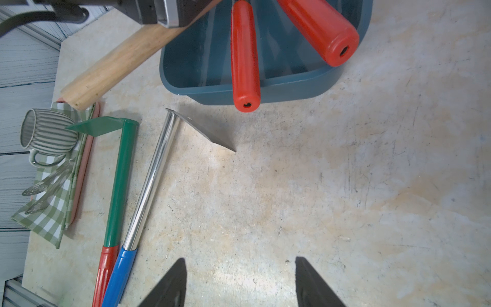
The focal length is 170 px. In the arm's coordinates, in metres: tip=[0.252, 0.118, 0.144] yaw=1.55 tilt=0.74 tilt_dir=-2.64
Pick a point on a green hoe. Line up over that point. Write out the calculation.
Green hoe: at (119, 172)
Spot straight below the gripper: (287, 222)
Gap right in the picture ≈ -0.310 m
Gap up in the picture ≈ 0.067 m
Picture right, in the arm's axes = (cos(yaw), sin(yaw)) = (cos(1.55), sin(1.55)) = (0.021, 1.000)
Picture up, in the arm's axes = (-sin(yaw), cos(yaw)) = (-1.000, 0.021)
Move = gap right * picture right + gap up * picture up = -0.310 * (0.021, 1.000) + 0.067 * (-1.000, 0.021) = (-0.074, -0.309) m
Target = tip + move = (0.252, 0.118) + (-0.074, -0.309) = (0.178, -0.191) m
Distance to move = sqrt((-0.074)^2 + (-0.309)^2) = 0.318 m
Lined up before the move (within 0.02 m)? 0.318 >= 0.02, so no
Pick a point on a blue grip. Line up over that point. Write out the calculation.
Blue grip: at (121, 276)
Spot straight below the gripper: (287, 222)
Gap right in the picture ≈ -0.282 m
Gap up in the picture ≈ -0.102 m
Picture right, in the arm's axes = (cos(yaw), sin(yaw)) = (cos(1.55), sin(1.55)) = (0.021, 1.000)
Picture up, in the arm's axes = (-sin(yaw), cos(yaw)) = (-1.000, 0.021)
Move = gap right * picture right + gap up * picture up = -0.282 * (0.021, 1.000) + (-0.102) * (-1.000, 0.021) = (0.096, -0.284) m
Target = tip + move = (0.252, 0.118) + (0.096, -0.284) = (0.348, -0.166) m
Distance to move = sqrt(0.096^2 + (-0.284)^2) = 0.300 m
Lined up before the move (within 0.02 m)? 0.300 >= 0.02, so no
